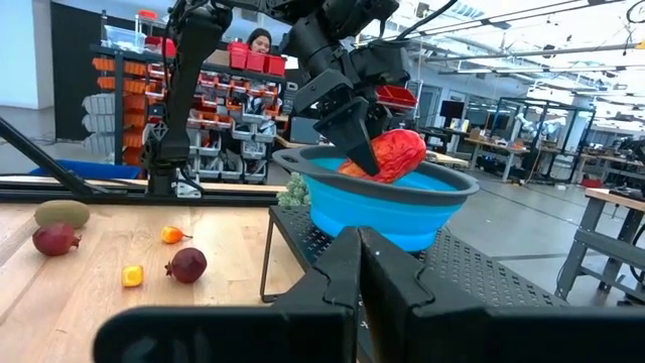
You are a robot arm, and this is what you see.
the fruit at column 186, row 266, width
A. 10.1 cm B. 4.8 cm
B
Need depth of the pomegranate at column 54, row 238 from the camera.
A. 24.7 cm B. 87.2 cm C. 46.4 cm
C
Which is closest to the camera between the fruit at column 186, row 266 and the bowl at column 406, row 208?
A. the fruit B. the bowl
B
